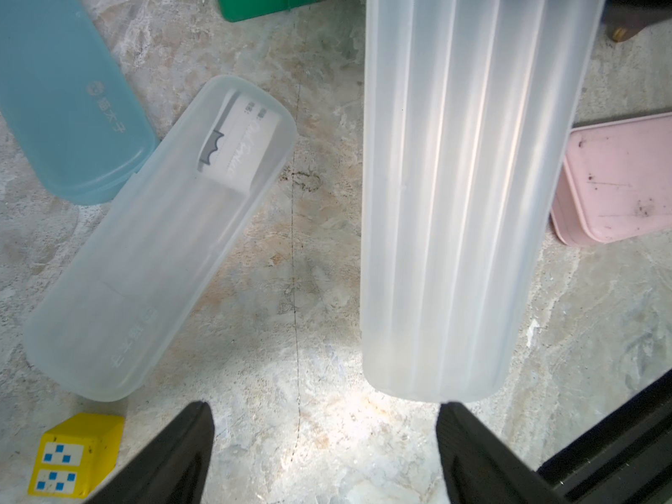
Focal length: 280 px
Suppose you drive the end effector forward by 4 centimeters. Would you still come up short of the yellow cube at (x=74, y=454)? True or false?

False.

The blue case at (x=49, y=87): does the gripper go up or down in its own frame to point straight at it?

up

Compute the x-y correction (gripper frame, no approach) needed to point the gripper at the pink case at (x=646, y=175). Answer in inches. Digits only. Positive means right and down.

[+10.0, -1.6]

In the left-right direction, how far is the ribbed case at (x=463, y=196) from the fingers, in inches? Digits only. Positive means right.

+2.1

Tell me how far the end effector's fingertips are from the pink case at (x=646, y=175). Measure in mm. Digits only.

303

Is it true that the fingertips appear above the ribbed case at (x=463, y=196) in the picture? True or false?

False.

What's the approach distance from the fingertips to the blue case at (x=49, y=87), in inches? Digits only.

6.0

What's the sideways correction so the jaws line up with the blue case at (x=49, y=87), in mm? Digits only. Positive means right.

-185

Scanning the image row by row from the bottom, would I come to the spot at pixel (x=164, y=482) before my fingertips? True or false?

True.

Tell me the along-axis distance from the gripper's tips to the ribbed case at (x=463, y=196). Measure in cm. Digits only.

4.8

